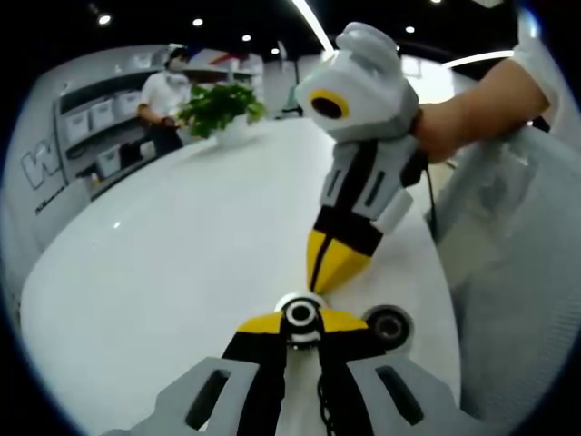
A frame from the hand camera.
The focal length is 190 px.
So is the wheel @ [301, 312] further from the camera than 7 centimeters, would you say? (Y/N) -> Y
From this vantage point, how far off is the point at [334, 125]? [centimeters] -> It's about 13 centimeters away.
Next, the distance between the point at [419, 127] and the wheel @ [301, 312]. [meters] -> They're about 0.16 meters apart.
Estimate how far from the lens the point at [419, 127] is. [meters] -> The point at [419, 127] sits about 0.11 meters away.
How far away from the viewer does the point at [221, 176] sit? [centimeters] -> 43 centimeters from the camera.
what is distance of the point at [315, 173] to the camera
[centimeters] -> 38 centimeters from the camera.
